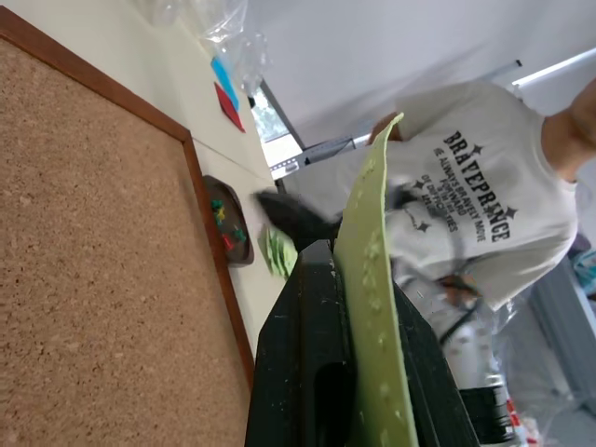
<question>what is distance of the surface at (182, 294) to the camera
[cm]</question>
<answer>24.1</answer>
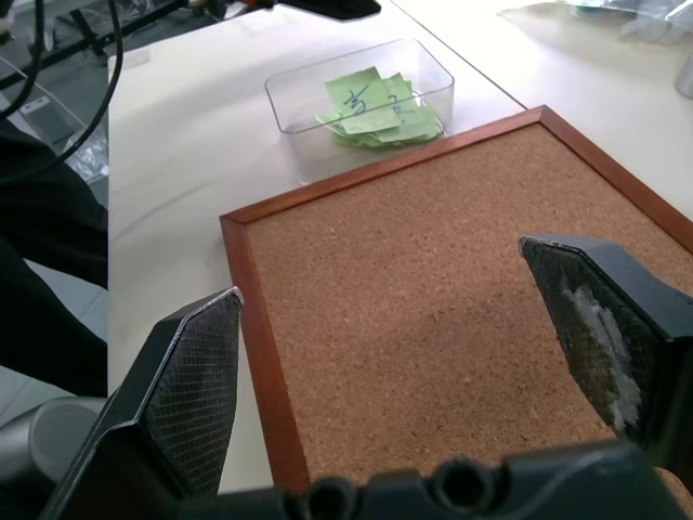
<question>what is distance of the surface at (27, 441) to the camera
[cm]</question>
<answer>31.1</answer>
